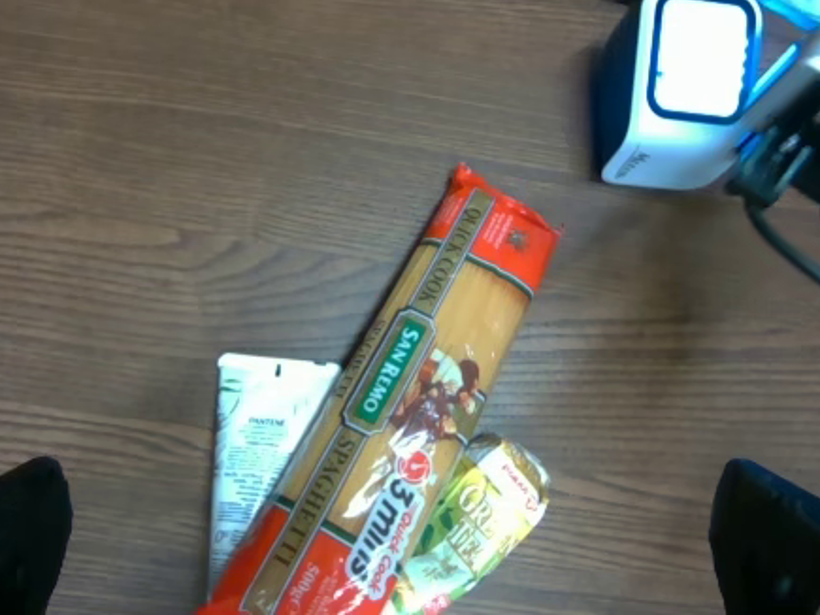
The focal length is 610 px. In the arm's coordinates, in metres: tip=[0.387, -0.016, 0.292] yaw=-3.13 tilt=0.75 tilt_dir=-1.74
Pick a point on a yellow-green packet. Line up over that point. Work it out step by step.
Yellow-green packet: at (489, 510)
Where the gripper would land: (306, 463)
Offset right in the image ≈ 0.103 m
Offset up in the image ≈ -0.025 m
Image right, in the arm's axes = (cos(yaw), sin(yaw)) = (cos(-3.13), sin(-3.13)) = (-1.000, -0.012)
Image up, in the arm's axes = (-sin(yaw), cos(yaw)) = (0.012, -1.000)
Move = offset right * image right + offset up * image up = 0.103 * (-1.000, -0.012) + (-0.025) * (0.012, -1.000) = (-0.103, 0.024) m
Goal = tip + move = (0.387, -0.016) + (-0.103, 0.024) = (0.284, 0.008) m
Length of the move = sqrt((-0.103)^2 + 0.024^2) = 0.106 m
Already lined up (within 0.02 m)? 0.106 >= 0.02, so no
